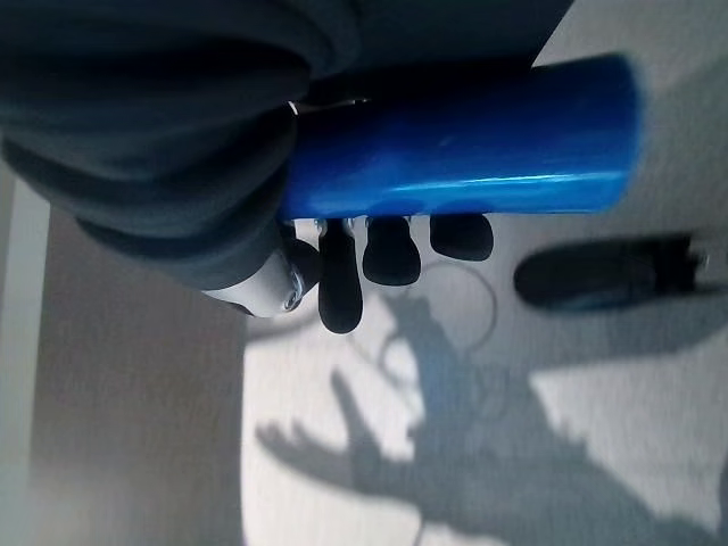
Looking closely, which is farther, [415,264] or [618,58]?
[415,264]

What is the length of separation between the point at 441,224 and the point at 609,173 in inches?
2.61

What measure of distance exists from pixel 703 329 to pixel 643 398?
0.090 m

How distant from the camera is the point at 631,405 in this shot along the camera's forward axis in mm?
356

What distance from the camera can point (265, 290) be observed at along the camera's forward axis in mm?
103

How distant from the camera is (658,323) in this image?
36.1 centimetres

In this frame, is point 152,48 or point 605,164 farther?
point 605,164

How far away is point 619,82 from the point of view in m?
0.076

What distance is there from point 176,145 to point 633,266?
0.430 meters

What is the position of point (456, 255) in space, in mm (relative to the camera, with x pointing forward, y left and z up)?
(143, -44, 14)

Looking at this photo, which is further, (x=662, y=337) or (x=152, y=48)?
(x=662, y=337)

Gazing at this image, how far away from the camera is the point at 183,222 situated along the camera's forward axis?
2.32 inches

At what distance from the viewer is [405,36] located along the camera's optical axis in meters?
0.070

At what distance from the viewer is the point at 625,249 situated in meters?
0.357

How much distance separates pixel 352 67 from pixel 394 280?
3.15 inches

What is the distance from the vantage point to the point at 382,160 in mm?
97

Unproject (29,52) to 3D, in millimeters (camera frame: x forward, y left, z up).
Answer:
(36, 32, 24)

